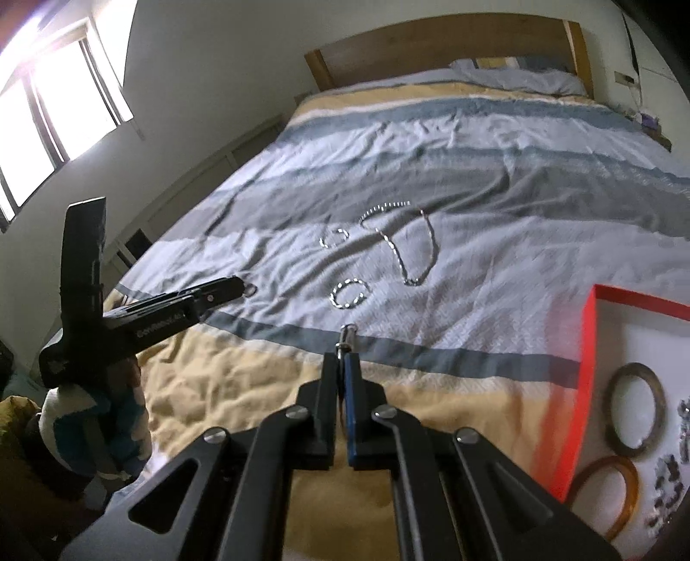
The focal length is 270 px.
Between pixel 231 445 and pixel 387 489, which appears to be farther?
pixel 387 489

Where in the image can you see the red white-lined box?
(580, 389)

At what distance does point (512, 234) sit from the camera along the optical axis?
0.805 ft

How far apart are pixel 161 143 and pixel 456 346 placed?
1644 millimetres

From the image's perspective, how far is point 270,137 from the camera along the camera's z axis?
174.4 cm

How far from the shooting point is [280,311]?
11.47 inches

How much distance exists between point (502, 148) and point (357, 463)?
55.7 cm

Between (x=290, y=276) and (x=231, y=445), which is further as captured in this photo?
(x=290, y=276)

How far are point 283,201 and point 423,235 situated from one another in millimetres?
324

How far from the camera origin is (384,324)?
0.230 m

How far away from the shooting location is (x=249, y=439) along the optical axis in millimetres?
66

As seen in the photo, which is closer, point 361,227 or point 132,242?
point 361,227

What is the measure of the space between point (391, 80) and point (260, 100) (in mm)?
1062

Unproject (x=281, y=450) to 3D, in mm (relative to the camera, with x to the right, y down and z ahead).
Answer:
(-16, 42, 59)

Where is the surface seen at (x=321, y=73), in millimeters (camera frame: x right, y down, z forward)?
(-141, -1486, 1364)

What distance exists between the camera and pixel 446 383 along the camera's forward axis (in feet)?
0.570

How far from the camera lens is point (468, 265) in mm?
241

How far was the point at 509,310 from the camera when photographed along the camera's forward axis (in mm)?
194
